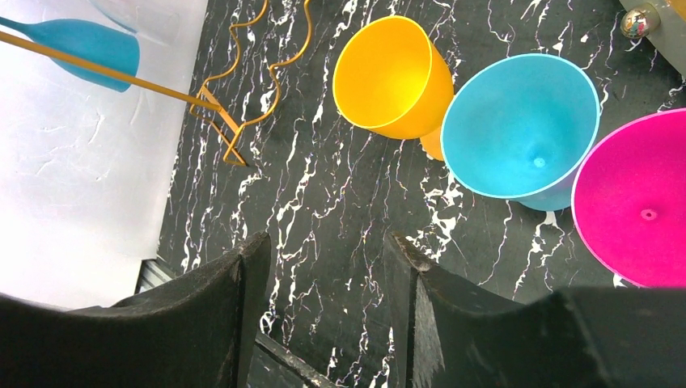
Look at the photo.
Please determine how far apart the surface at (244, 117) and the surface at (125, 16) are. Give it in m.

I get 0.311 metres.

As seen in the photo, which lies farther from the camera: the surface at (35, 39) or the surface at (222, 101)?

That's the surface at (222, 101).

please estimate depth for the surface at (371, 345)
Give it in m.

Depth: 0.427 metres.

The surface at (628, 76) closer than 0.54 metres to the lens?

Yes

